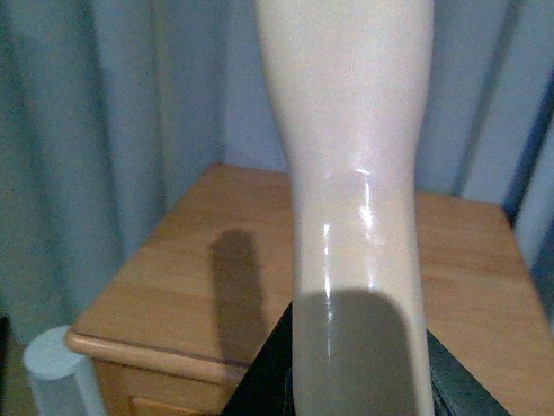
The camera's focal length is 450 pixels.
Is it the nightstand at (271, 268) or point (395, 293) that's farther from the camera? Looks like the nightstand at (271, 268).
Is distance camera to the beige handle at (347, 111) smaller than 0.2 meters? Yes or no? yes
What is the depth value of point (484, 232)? It's about 60.9 centimeters away.
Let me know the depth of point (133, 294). Roughly 48.0 centimeters.
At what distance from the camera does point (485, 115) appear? It's 59.6 centimeters away.
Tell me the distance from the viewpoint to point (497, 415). It's about 6.5 centimeters away.
